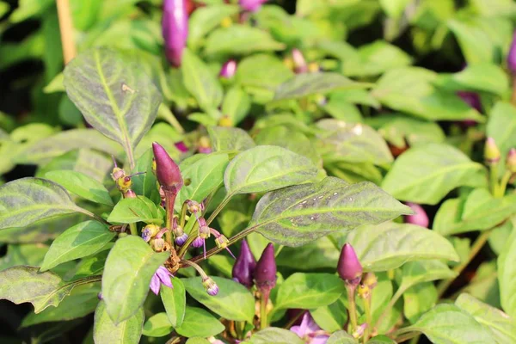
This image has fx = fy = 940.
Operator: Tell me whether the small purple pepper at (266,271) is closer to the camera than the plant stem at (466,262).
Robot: Yep.
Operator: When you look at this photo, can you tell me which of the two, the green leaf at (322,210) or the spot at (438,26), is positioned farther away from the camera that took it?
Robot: The spot at (438,26).
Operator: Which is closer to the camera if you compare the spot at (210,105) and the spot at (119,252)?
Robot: The spot at (119,252).
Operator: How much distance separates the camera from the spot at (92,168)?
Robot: Approximately 19.3 in.
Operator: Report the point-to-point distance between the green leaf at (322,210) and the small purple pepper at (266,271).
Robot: Approximately 1.8 in.
